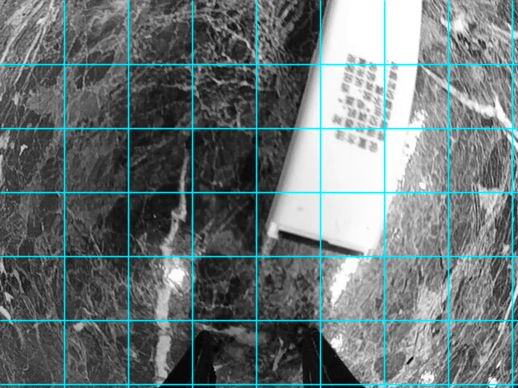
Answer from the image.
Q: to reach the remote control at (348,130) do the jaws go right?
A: Yes
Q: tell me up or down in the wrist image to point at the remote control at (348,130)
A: Up
